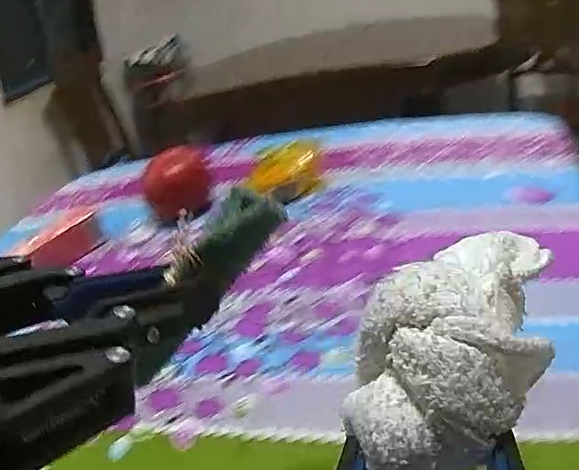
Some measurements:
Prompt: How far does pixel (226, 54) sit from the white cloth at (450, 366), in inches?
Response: Roughly 98.2 in in a straight line.

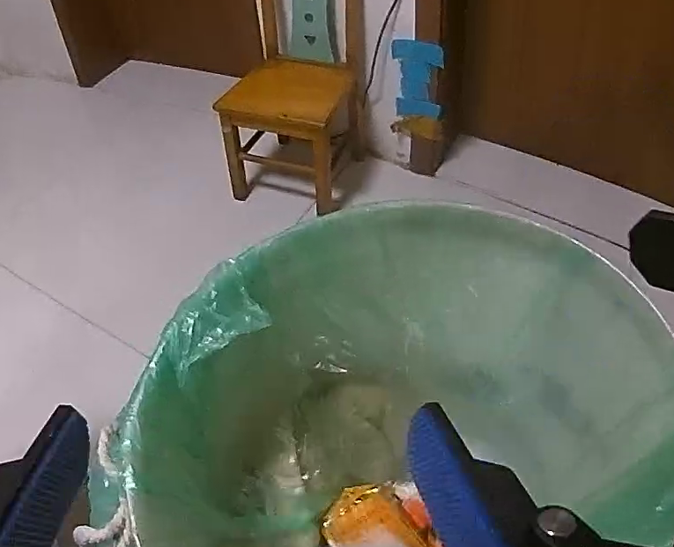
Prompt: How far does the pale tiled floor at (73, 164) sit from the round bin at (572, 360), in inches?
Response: Roughly 60.2 in in a straight line.

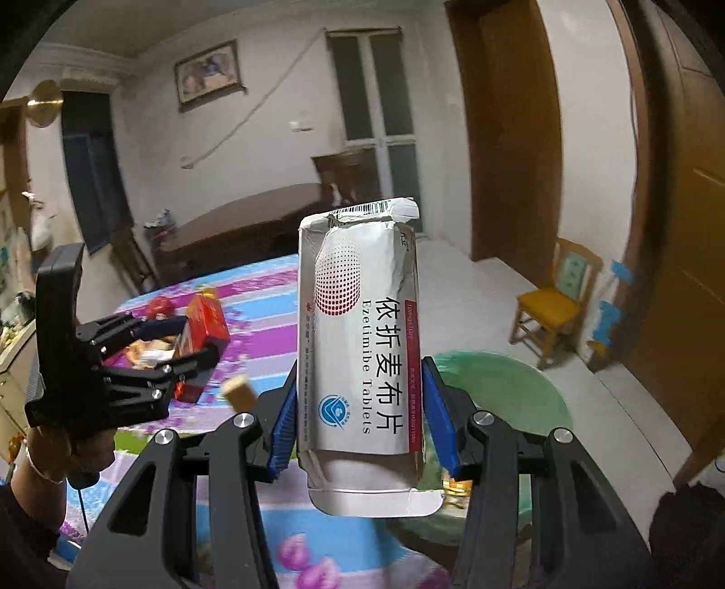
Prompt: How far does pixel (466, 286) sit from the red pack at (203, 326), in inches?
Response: Roughly 70.0 in in a straight line.

